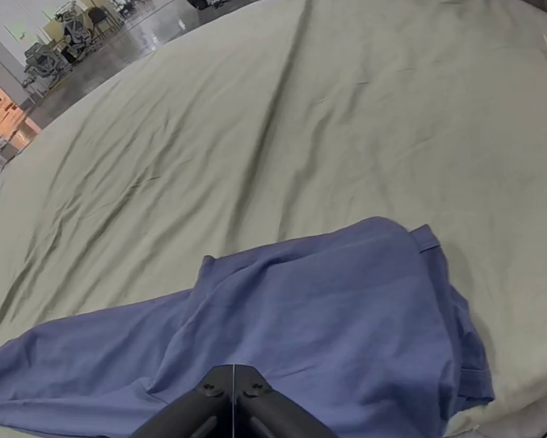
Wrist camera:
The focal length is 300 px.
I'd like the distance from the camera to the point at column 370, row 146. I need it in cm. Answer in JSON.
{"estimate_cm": 30.8}
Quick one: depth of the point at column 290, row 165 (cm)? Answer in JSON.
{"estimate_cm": 32.7}
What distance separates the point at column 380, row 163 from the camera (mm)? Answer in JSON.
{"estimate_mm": 292}
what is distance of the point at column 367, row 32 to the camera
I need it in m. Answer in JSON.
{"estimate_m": 0.470}
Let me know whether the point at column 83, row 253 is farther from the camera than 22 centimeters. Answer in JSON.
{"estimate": true}
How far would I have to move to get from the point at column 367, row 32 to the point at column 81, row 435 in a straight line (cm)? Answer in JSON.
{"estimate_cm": 70.6}
